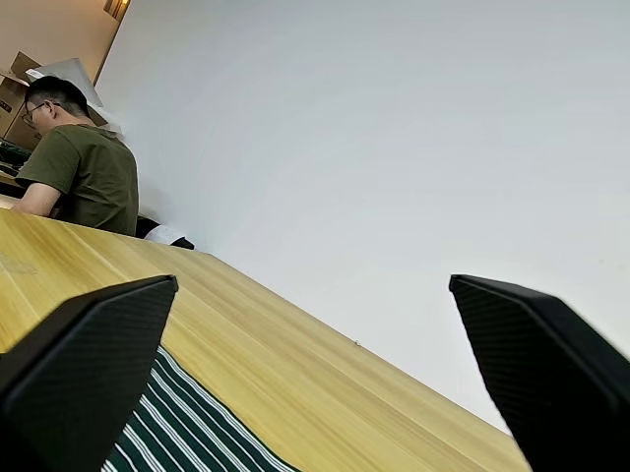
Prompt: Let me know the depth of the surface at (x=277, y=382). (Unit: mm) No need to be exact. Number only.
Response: 480

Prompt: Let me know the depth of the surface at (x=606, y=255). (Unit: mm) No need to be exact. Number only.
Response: 587

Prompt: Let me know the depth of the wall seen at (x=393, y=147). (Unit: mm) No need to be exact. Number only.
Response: 836

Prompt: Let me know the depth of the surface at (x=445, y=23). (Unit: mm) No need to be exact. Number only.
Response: 818

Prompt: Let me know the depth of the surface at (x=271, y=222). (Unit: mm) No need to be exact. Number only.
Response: 1023

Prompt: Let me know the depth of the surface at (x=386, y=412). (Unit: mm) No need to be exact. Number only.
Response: 527

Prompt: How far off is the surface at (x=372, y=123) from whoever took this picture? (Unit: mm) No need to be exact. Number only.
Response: 877

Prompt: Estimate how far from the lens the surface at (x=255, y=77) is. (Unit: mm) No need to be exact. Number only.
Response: 1139

